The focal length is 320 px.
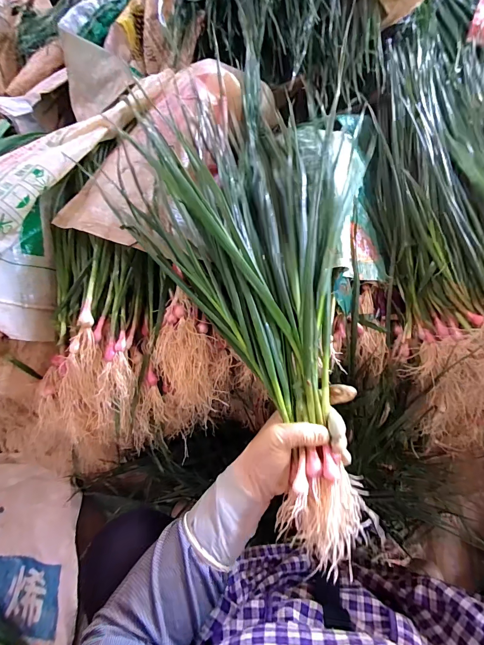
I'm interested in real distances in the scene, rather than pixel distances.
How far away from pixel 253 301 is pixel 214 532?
24.0 cm

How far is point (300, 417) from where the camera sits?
1.096 feet

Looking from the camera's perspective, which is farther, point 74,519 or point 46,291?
point 74,519

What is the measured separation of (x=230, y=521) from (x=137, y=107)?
20.16 inches

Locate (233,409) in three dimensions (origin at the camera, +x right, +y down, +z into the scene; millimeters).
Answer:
(-18, 177, 650)

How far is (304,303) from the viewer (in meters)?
0.371

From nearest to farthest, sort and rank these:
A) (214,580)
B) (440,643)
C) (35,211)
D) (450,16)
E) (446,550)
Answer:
1. (214,580)
2. (440,643)
3. (35,211)
4. (450,16)
5. (446,550)

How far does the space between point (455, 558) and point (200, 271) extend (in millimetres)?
830

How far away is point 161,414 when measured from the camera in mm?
431

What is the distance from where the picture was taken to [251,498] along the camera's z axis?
0.329 metres

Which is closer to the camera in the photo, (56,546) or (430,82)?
(430,82)

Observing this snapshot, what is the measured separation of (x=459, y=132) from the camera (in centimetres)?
50.5

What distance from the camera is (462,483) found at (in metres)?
0.749

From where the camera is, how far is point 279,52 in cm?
58.6

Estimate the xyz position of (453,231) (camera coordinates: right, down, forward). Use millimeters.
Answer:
(306, -132, 465)

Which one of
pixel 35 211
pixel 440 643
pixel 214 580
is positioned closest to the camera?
pixel 214 580

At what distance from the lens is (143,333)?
17.63 inches

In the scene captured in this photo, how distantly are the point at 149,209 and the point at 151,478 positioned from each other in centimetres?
59.8

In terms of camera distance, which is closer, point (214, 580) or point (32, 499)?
point (214, 580)

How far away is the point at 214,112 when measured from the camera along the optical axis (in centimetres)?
45.9

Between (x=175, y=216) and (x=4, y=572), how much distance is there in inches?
34.75

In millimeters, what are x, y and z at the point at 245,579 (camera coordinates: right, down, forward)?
(5, 352, 441)

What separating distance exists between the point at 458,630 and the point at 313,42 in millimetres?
898
